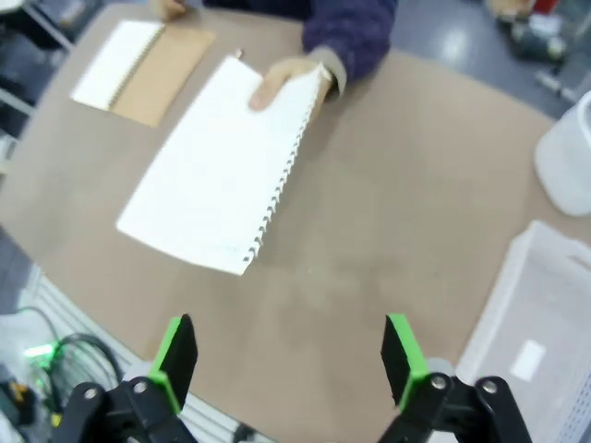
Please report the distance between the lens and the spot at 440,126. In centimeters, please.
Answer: About 42.7 centimeters
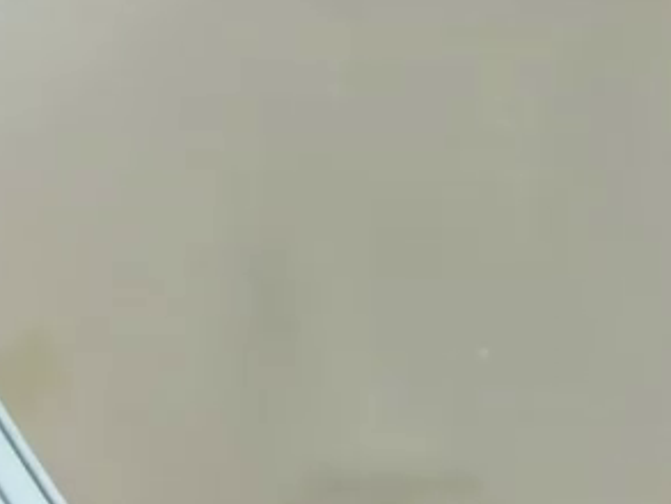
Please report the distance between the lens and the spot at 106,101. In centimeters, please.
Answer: About 49.8 centimeters
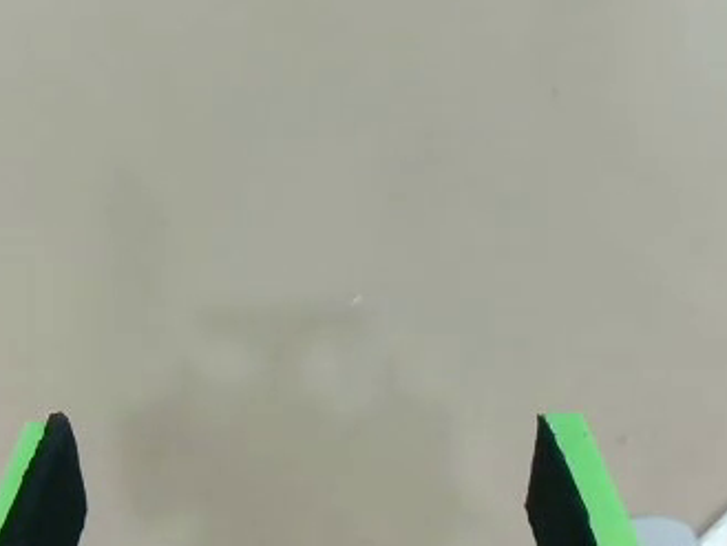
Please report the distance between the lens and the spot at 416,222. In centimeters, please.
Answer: About 41.7 centimeters
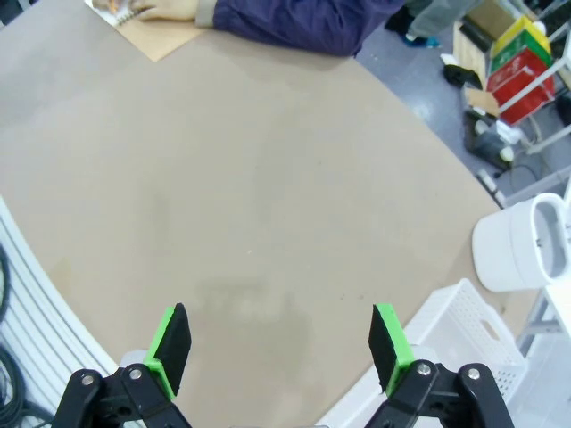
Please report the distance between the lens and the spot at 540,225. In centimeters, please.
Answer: About 42.4 centimeters
